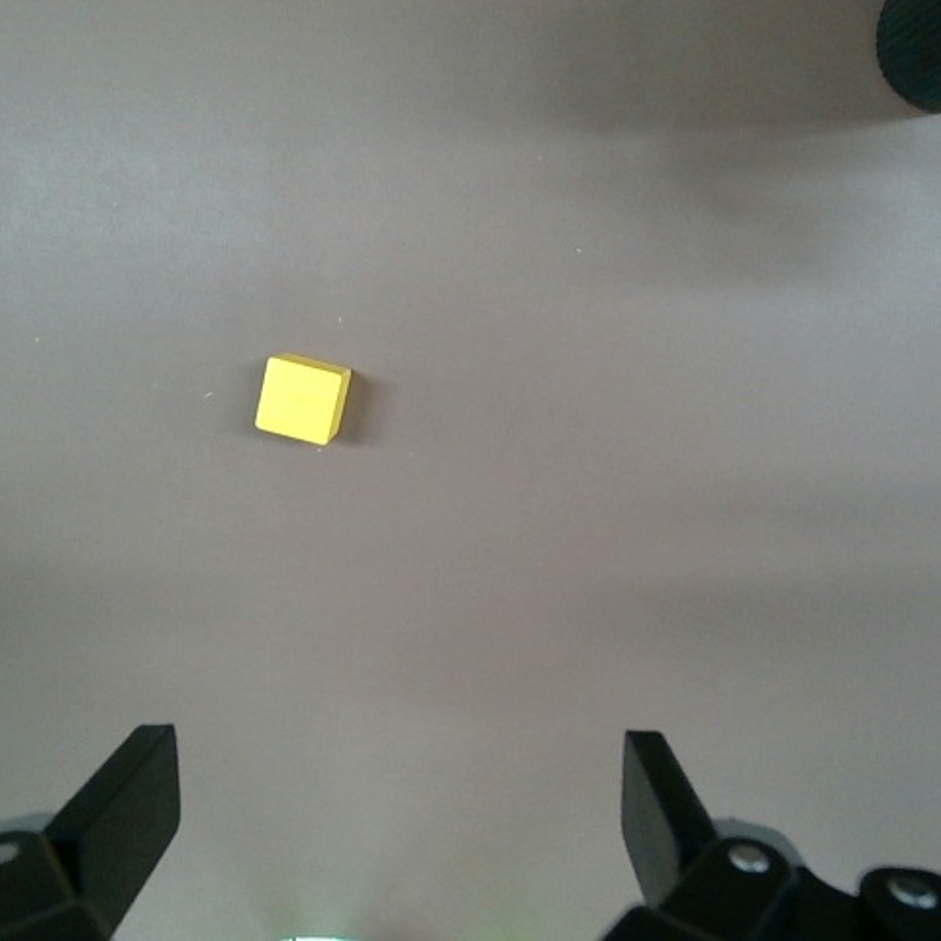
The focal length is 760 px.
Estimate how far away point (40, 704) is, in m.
0.61
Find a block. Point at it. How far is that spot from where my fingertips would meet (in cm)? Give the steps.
Where the fingertips would meet: pixel (407, 749), depth ~ 16.4 cm
Block: pixel (302, 398), depth ~ 50.4 cm
Ahead = object depth - fingertip depth = 50.4 - 16.4 = 34.0 cm
Right of the fingertips ~ -9.2 cm
Down from the fingertips ~ -10.9 cm
Straight-line distance = sqrt(ahead**2 + right**2 + down**2) = sqrt(34.0**2 + (-9.2)**2 + (-10.9)**2) = 36.9 cm
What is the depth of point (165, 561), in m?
0.58
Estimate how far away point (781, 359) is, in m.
0.54
